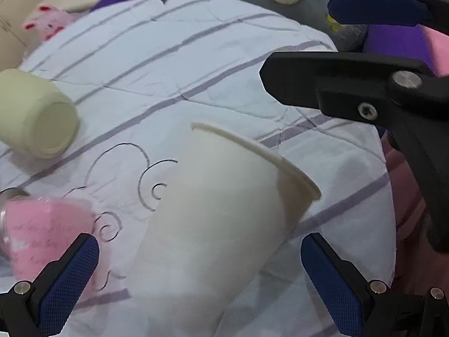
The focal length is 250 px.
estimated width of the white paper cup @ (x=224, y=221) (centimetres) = 5.5
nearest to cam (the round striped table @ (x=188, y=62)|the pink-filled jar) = pink-filled jar
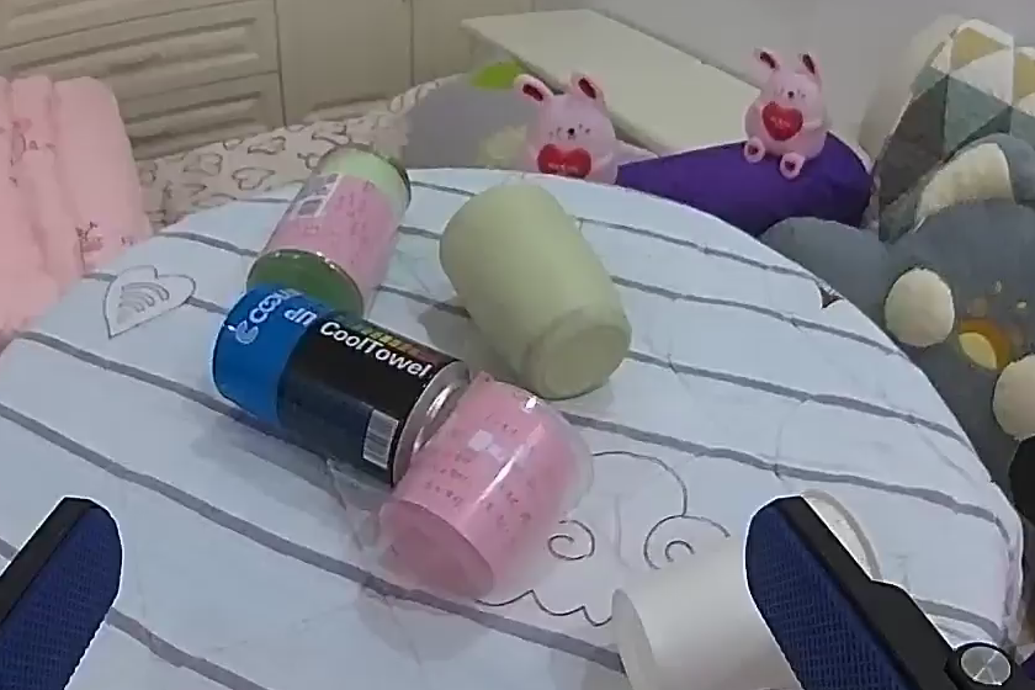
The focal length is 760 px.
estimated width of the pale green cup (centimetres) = 7.4
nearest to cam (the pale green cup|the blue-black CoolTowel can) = blue-black CoolTowel can
